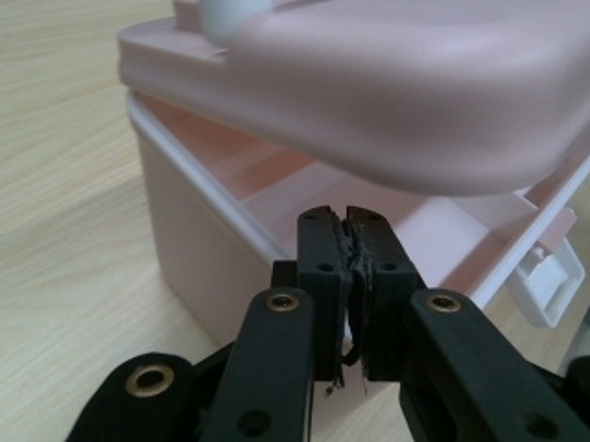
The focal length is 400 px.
The distance between the lens and the lid at (393, 94) is 71 mm.
By my estimate, the spot at (342, 91) is 79 mm from the camera.
In terms of distance to the camera, between the spot at (152, 240) and the spot at (495, 54) the larger belongs to the spot at (152, 240).
The spot at (80, 87) and the lid at (393, 94) sit about 363 mm from each other.
In the comparison between the spot at (85, 238) and the spot at (80, 87), the closer to the camera is the spot at (85, 238).
The depth of the spot at (478, 115) is 67 mm.
